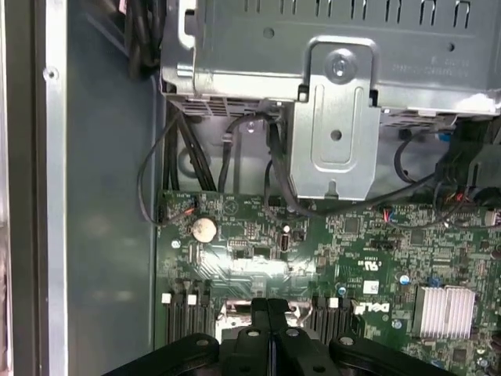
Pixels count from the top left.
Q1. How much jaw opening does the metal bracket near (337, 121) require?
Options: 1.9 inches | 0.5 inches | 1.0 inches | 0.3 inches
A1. 1.9 inches

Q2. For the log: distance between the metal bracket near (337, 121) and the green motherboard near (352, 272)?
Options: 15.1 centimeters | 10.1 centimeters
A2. 15.1 centimeters

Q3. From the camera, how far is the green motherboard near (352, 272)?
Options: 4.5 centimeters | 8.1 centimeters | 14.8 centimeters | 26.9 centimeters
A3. 26.9 centimeters

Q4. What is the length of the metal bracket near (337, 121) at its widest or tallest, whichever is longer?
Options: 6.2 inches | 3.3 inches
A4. 3.3 inches

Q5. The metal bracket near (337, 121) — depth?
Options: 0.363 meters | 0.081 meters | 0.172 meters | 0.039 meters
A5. 0.172 meters

